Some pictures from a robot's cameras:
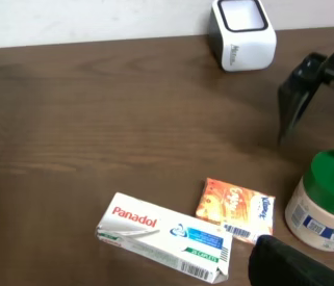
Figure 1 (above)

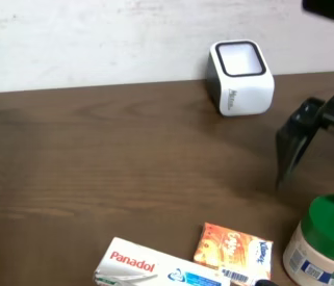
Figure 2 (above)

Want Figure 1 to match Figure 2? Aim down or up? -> up
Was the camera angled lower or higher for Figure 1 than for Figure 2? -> lower
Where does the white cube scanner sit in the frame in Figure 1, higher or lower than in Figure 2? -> higher
